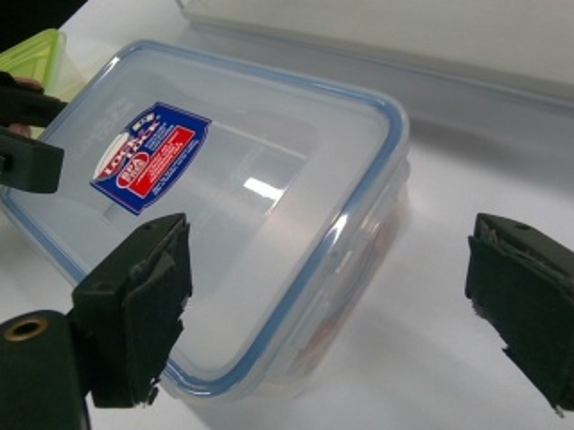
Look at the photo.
How far does the spot at x=203, y=325 lie from the point of view of this shot in centimeters? Leave out the unit. -> 12.5
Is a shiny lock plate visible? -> no
Need depth of the spot at x=289, y=215 from the camera. I need it in centimeters. Leave out the unit. -> 13.1
the depth at the container near x=221, y=215 in centimeters? Leave out the unit. Not visible? Then just say absent. -> 14.1
